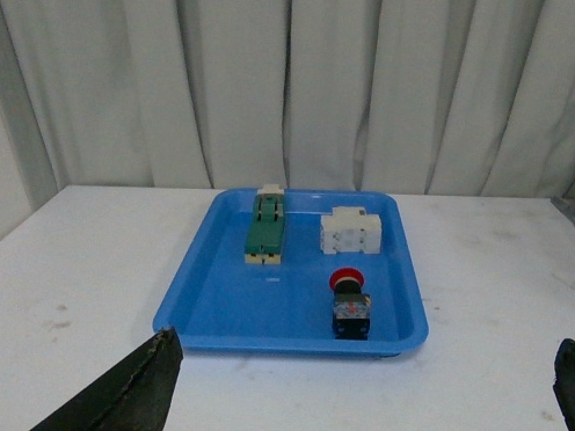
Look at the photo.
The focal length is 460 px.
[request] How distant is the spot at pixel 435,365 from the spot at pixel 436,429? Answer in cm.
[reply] 7.3 cm.
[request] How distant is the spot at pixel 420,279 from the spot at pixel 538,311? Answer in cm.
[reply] 13.4 cm.
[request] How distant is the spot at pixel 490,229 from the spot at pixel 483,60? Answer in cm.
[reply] 23.3 cm.
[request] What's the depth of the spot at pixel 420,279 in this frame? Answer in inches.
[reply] 21.5 in.
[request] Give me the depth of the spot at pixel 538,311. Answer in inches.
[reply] 19.2 in.
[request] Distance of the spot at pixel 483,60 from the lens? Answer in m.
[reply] 0.621 m.
